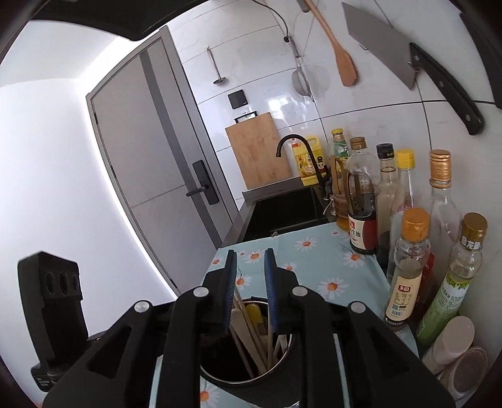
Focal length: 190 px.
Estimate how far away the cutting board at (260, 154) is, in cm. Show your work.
True size ≈ 36.2 cm
Edges: (247, 119), (271, 183)
Size in the image = √((271 − 247)² + (183 − 119)²) = 68 px
Distance = focal length × true size / size in the image = 190 × 36.2 / 68 = 101.1 cm
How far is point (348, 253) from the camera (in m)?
0.416
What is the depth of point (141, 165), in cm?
116.8
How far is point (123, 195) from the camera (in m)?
1.288
